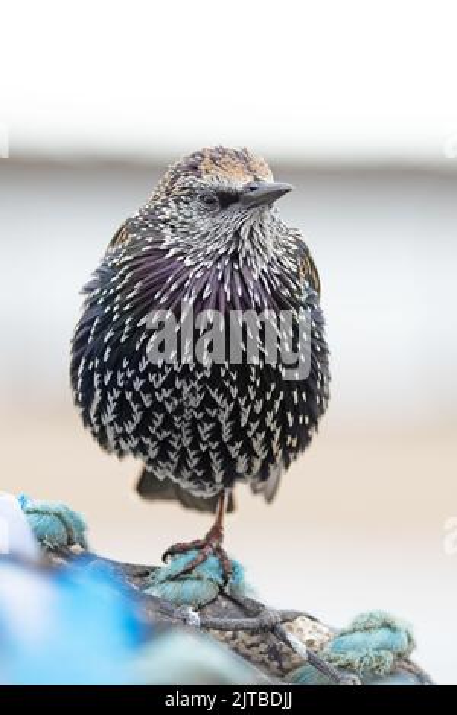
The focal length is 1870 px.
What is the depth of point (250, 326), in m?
0.65
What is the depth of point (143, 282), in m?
0.66
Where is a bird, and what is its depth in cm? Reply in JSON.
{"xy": [180, 390], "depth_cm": 65.6}
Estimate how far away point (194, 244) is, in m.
0.66
